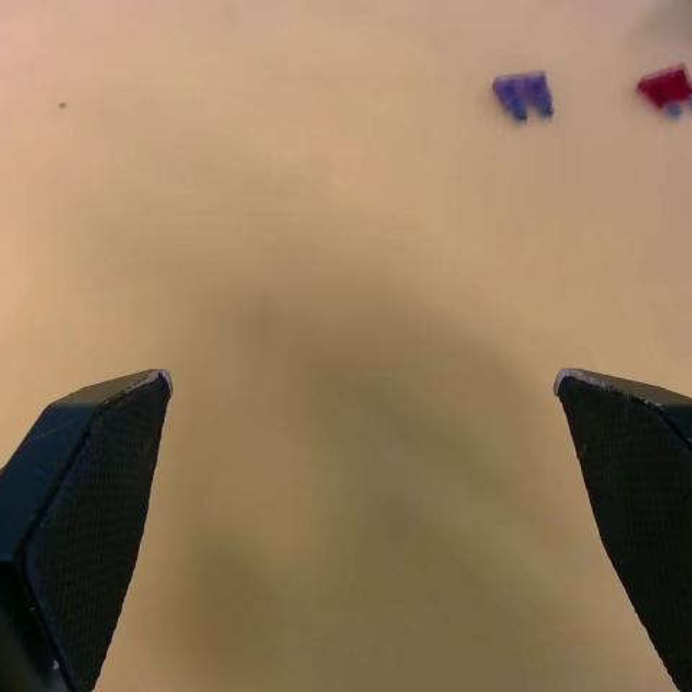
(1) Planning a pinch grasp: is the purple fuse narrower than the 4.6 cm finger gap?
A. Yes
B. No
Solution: A
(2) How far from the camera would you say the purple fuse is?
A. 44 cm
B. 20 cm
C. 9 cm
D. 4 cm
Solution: B
